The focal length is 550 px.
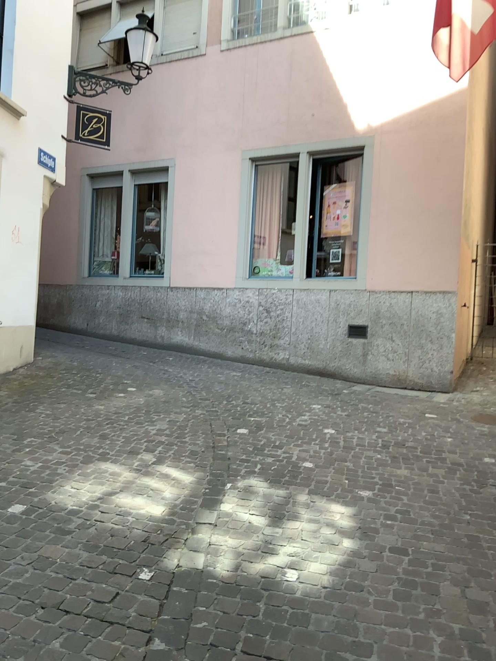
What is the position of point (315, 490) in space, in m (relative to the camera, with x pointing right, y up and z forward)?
(0.42, -1.03, 3.49)

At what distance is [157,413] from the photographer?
4.98 meters

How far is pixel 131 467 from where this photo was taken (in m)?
3.70

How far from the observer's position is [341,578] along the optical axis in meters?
2.47

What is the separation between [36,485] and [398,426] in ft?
10.2

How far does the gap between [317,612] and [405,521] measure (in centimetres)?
106

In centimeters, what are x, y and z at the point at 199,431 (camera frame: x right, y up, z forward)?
(-42, -86, 458)

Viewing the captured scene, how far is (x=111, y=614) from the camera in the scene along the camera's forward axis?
7.04 feet

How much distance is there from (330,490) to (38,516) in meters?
1.74

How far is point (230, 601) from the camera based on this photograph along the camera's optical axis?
89.4 inches

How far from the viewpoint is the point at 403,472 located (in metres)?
3.86

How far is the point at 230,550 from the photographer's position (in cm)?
269

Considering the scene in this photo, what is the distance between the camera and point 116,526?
2.86 m

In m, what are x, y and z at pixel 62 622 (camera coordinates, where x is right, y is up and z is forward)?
(-0.71, -1.12, 2.08)

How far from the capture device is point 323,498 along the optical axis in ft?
11.1

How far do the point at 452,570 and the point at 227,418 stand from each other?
2.69 metres
